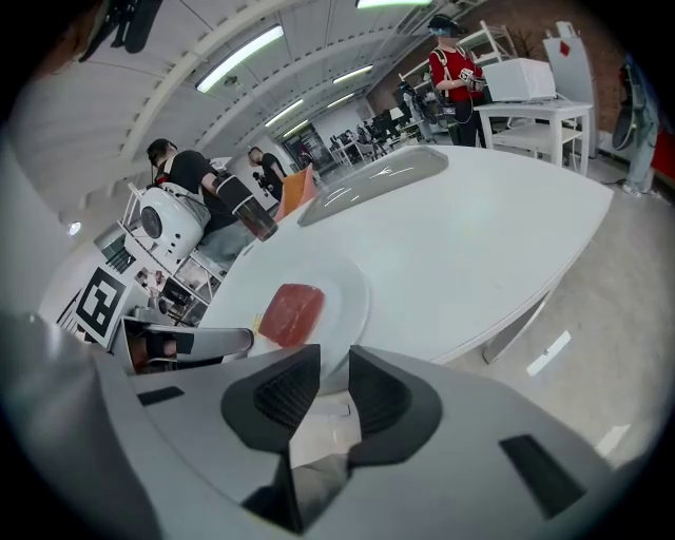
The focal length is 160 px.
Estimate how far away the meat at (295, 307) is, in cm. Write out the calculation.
Actual size ~ 6.2 cm
Edges: (277, 344), (307, 284)
Size in pixels = sqrt((307 - 277)**2 + (344 - 284)**2) = 67 px
Depth = focal length * actual size / size in pixels = 160 * 6.2 / 67 = 14.8 cm
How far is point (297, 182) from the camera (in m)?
1.55
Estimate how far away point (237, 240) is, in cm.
96.2
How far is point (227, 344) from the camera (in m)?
0.13
